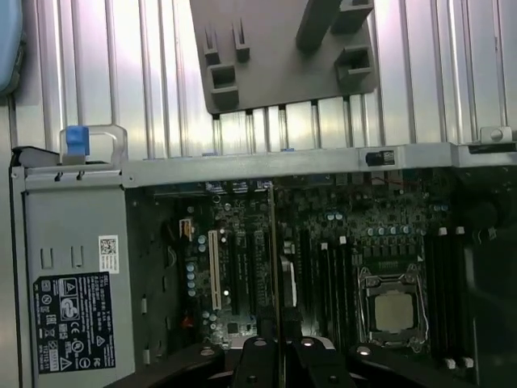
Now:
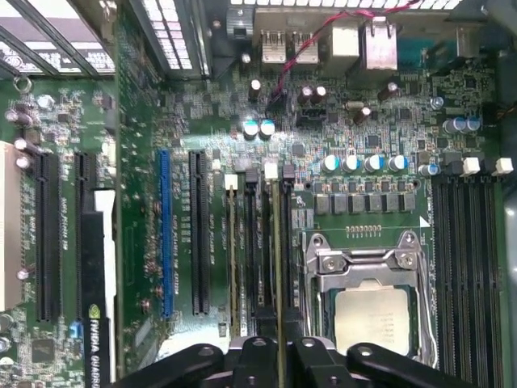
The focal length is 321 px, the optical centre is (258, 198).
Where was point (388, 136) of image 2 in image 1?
[400, 214]
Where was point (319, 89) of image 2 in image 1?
[364, 196]
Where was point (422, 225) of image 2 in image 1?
[418, 260]
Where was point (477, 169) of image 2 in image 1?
[445, 233]
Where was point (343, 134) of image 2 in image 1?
[376, 214]
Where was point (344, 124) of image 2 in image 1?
[376, 209]
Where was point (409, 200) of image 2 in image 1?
[411, 248]
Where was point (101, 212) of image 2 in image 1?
[289, 272]
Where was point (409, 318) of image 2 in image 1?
[413, 309]
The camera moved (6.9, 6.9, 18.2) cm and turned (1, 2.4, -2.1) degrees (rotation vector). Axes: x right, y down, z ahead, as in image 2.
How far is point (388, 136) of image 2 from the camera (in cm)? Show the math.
In image 1: (400, 214)
Lens distortion: small
Corrected for the turn = (400, 214) rotated by (-1, -2.4, 2.1) degrees = (384, 224)
Disparity in y = 224 - 136 = 88 px
Pixels from centre = 224 - 198 = 26 px
Depth = (focal length * move down - pixels from centre * move ahead) / disparity = (321 * 6.9 - 26 * 18.2) / 88 = (2214.9 - 473.2) / 88 = 1741.7 / 88 = 19.8 cm
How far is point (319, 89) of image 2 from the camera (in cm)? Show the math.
In image 1: (364, 196)
Lens distortion: small
Corrected for the turn = (364, 196) rotated by (-1, -2.4, 2.1) degrees = (349, 205)
Disparity in y = 205 - 89 = 116 px
Pixels from centre = 205 - 198 = 7 px
Depth = (focal length * move down - pixels from centre * move ahead) / disparity = (321 * 6.9 - 7 * 18.2) / 116 = (2214.9 - 127.4) / 116 = 2087.5 / 116 = 18.0 cm
